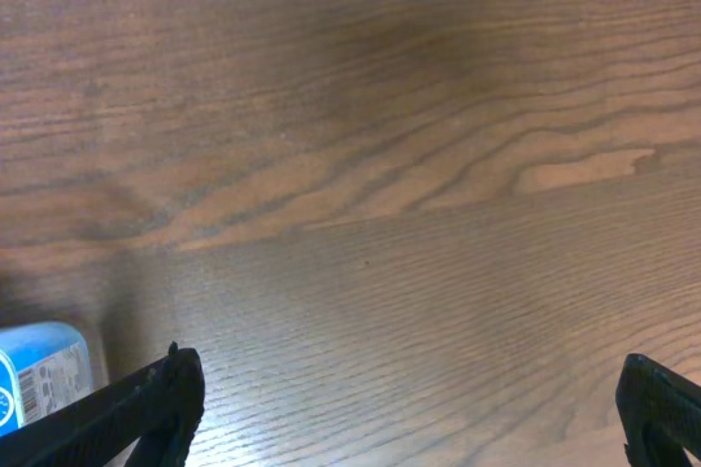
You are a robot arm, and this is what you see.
The distance separating the barcode at (27, 375) from the fingertips is 0.201 m.
